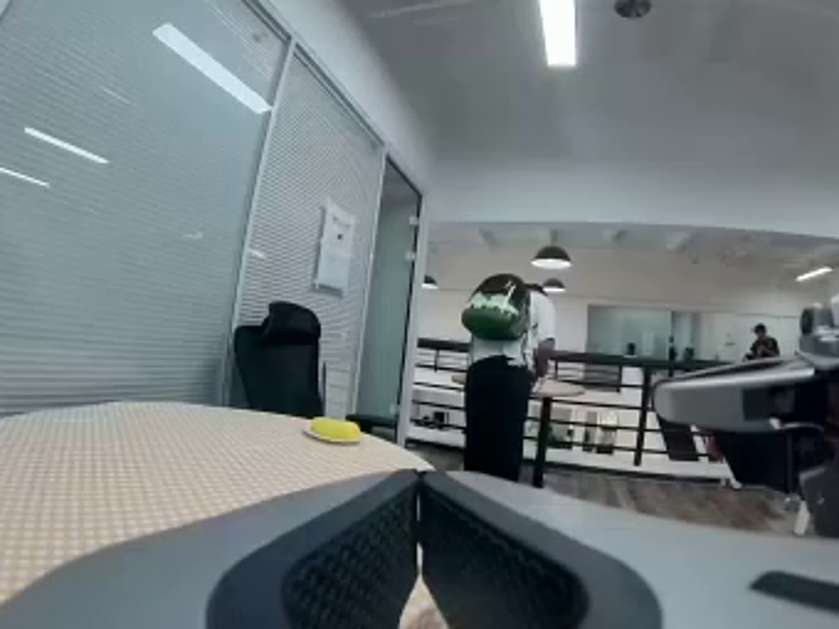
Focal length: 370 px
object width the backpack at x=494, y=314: 0.34 m
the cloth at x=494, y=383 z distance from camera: 1.91 m
